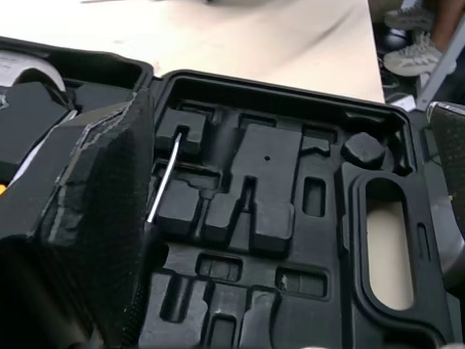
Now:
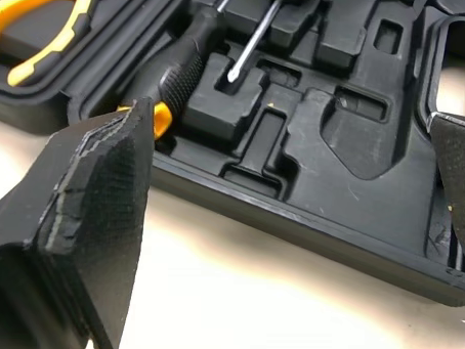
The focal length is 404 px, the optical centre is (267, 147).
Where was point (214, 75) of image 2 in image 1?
[159, 300]
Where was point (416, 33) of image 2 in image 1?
[338, 190]
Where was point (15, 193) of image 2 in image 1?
on the gripper
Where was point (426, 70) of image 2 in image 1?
[354, 240]
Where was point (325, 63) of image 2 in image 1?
[262, 250]
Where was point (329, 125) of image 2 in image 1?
[278, 320]
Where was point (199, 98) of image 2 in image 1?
[148, 335]
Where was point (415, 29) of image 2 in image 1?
[337, 184]
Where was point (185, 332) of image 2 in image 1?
out of view
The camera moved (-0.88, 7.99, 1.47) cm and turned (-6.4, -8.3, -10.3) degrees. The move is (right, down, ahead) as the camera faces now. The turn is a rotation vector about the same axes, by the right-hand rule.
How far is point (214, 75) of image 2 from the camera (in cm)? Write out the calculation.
Match in image 1: (159, 300)
Lens distortion: small
With the camera's turn undone = (159, 300) rotated by (6.4, 8.3, 10.3) degrees = (202, 232)
Parallax in y = 232 - 75 = 157 px
Pixels from centre = 232 - 147 = 85 px
Depth = (focal length * move down - pixels from centre * move ahead) / parallax = (404 * 7.99 - 85 * 1.47) / 157 = (3227.96 - 124.95) / 157 = 3103.01 / 157 = 19.8 cm
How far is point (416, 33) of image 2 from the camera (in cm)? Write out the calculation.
Match in image 1: (338, 190)
Lens distortion: small
With the camera's turn undone = (338, 190) rotated by (6.4, 8.3, 10.3) degrees = (394, 163)
Parallax in y = 163 - 33 = 130 px
Pixels from centre = 163 - 147 = 16 px
Depth = (focal length * move down - pixels from centre * move ahead) / parallax = (404 * 7.99 - 16 * 1.47) / 130 = (3227.96 - 23.52) / 130 = 3204.44 / 130 = 24.6 cm
